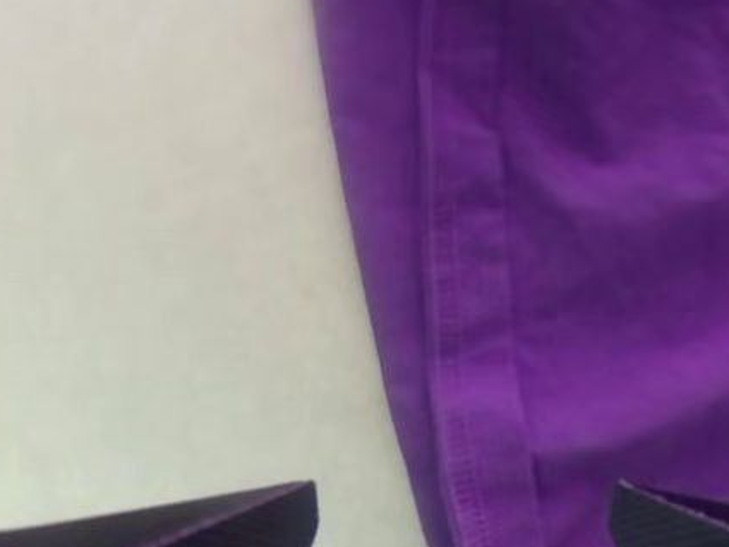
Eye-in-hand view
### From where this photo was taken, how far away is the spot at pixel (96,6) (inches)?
Close to 6.7 inches.

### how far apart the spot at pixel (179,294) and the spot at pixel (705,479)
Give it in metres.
Best guess: 0.157 metres.

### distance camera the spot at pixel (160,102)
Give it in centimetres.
Around 16.4 centimetres.

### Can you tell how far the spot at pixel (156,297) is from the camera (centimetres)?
It's about 16.1 centimetres away.

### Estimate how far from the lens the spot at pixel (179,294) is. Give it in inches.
Around 6.3 inches.

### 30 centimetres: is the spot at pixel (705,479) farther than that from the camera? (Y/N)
N

